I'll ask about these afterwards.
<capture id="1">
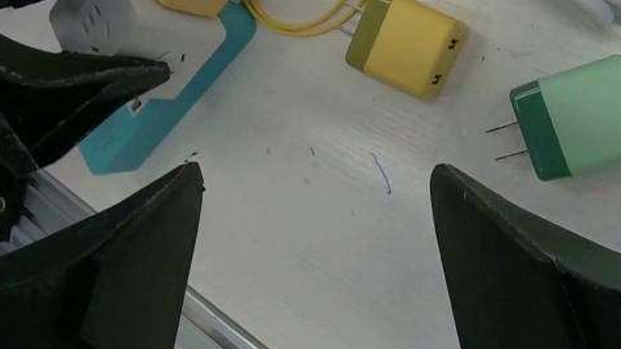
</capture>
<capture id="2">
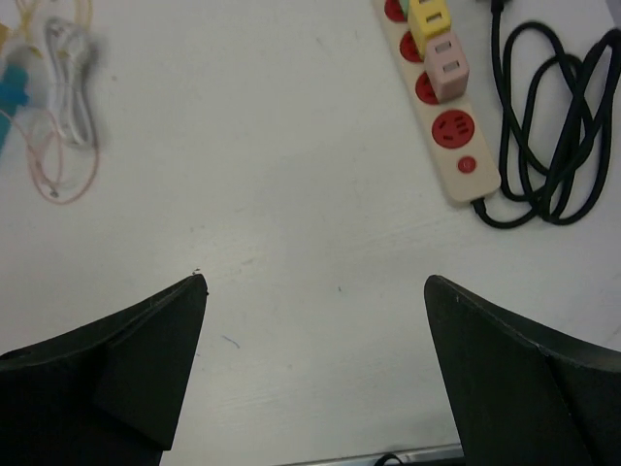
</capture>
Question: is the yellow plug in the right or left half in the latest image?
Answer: right

